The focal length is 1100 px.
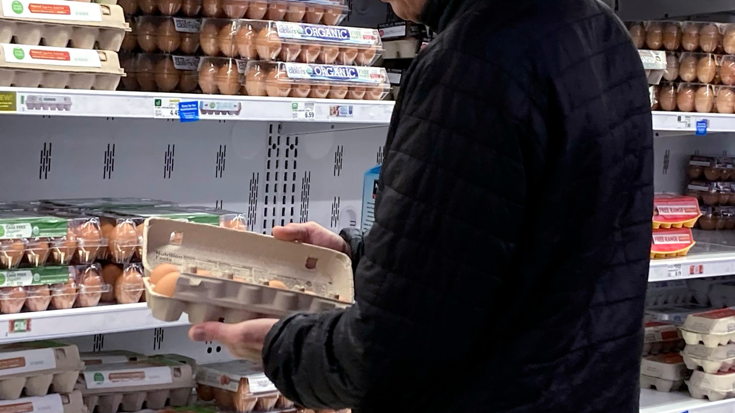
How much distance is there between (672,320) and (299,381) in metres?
2.57

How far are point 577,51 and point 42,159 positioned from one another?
1815mm

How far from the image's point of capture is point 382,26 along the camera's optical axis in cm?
330

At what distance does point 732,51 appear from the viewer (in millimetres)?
3535

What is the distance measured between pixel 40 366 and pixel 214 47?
2.68 feet

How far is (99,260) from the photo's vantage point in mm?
2493

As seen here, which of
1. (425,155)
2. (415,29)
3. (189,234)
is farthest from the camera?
(415,29)

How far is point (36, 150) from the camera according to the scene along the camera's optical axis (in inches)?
112

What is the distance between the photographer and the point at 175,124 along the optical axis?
3.06 metres

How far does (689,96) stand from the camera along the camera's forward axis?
3490 mm

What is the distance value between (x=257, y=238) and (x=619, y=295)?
29.0 inches

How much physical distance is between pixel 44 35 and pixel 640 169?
1367 millimetres

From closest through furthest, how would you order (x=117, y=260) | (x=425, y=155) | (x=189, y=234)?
1. (x=425, y=155)
2. (x=189, y=234)
3. (x=117, y=260)

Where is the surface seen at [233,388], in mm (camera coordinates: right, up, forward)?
(-326, -445, 2740)

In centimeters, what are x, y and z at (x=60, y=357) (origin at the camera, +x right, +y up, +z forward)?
(-67, -33, 247)

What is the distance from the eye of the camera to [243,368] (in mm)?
2847

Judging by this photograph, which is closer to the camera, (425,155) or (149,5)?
(425,155)

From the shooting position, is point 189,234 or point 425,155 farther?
point 189,234

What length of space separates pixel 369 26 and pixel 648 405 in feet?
4.86

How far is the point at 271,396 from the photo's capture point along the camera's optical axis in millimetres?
2749

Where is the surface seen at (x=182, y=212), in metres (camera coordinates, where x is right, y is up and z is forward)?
(-0.43, -0.01, 2.58)

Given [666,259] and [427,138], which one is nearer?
[427,138]

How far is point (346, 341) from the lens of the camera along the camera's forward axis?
4.66 feet
